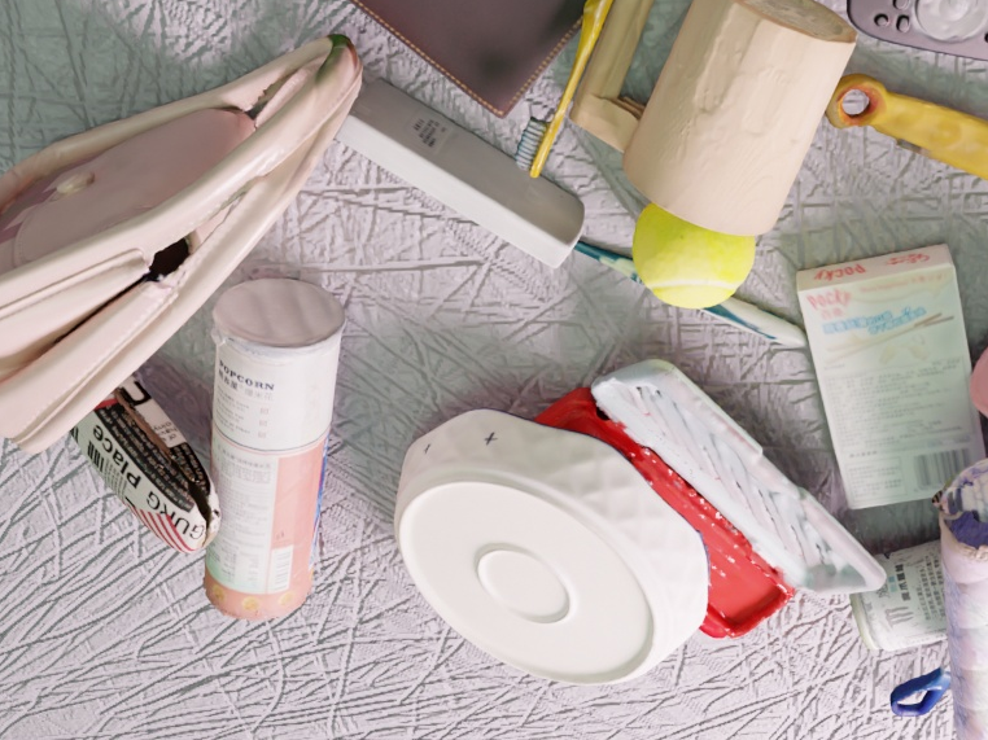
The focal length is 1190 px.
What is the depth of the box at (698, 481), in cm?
71.4
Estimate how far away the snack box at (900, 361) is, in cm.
67.7
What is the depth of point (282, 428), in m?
0.682
